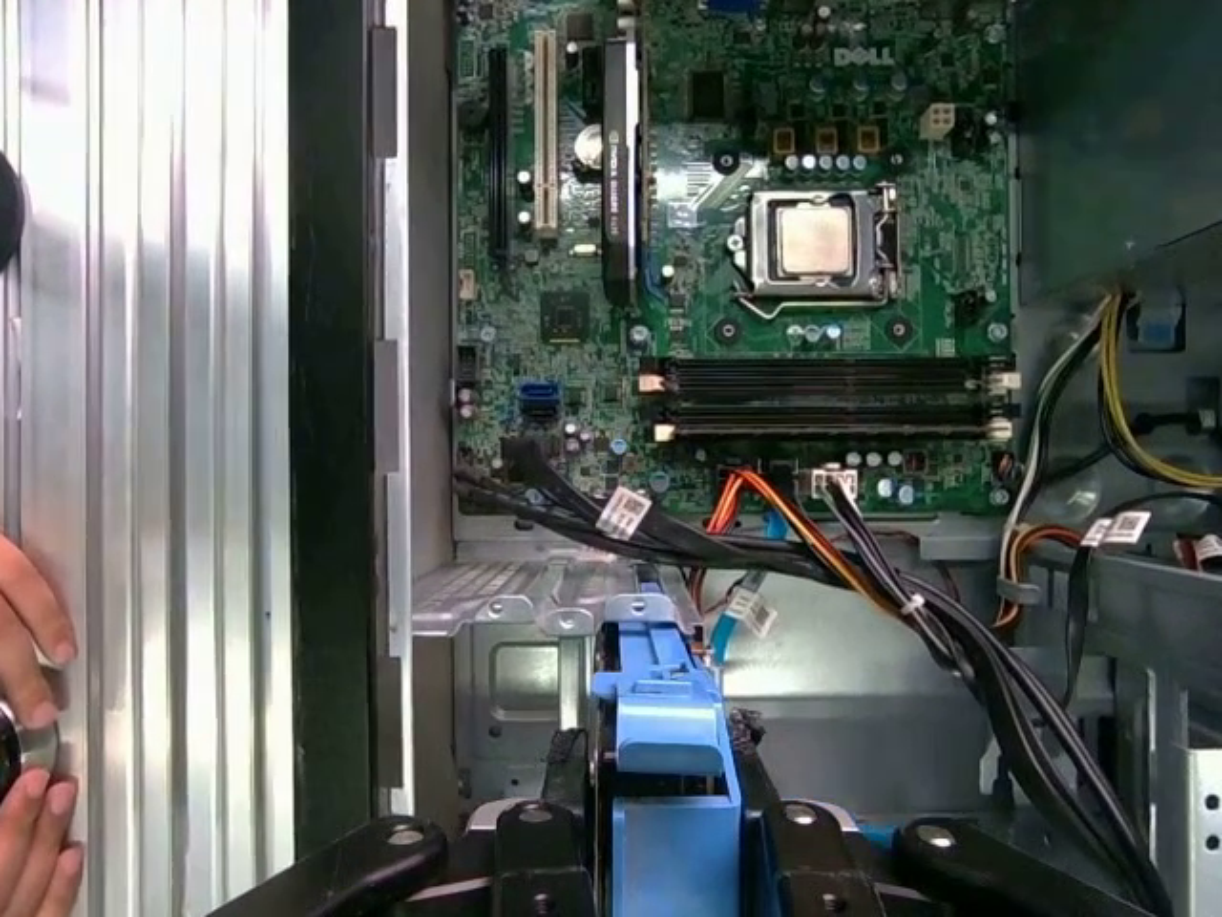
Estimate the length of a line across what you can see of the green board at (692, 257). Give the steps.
Real size ≈ 24.2 cm
Edge pixels: (459, 257), (1009, 257)
Size in the image = 1009 - 459 = 550 px
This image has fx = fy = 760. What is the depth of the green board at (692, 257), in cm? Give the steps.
Distance = focal length · real size / size in the image = 760 · 24.2 / 550 = 33.4 cm
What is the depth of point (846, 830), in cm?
11.1
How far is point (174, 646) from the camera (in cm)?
35.4
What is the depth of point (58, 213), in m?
0.354
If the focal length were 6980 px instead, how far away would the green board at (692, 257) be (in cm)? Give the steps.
Distance = focal length · real size / size in the image = 6980 · 24.2 / 550 = 307.1 cm
